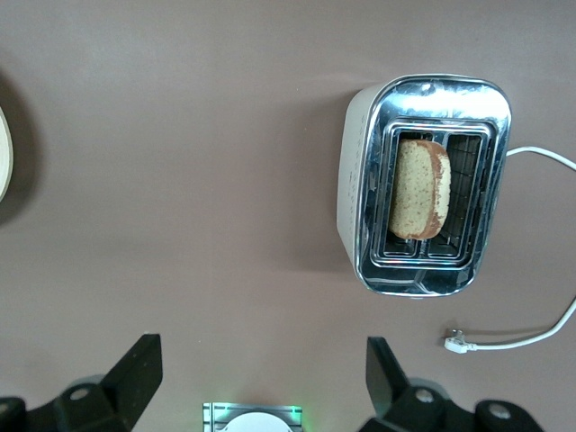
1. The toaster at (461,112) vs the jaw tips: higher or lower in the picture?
higher
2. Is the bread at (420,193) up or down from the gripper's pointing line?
up
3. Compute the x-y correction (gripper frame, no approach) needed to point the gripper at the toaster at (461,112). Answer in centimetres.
18.7 to the right and 14.3 up
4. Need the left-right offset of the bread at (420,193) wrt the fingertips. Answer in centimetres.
14.4 to the right
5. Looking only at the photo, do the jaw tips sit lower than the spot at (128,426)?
no
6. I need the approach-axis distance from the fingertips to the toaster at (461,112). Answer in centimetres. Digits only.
20.5
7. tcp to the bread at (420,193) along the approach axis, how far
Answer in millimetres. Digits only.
194
